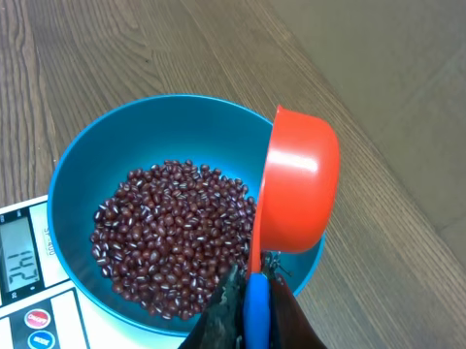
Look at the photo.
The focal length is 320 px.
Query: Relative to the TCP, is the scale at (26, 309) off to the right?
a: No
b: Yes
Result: a
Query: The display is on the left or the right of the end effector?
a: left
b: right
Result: a
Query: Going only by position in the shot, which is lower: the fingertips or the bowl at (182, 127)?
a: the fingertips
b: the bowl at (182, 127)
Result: a
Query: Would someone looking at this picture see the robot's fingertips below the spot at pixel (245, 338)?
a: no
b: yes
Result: a
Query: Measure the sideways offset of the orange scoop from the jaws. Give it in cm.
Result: Right: 1.3 centimeters
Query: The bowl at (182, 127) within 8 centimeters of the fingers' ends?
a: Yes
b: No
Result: b
